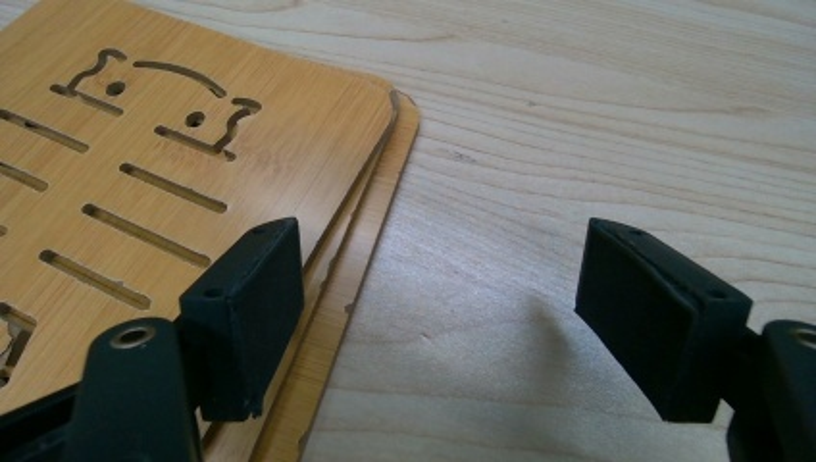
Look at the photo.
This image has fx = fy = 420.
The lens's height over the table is 11.1 centimeters.
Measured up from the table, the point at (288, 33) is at 0.0 centimeters.
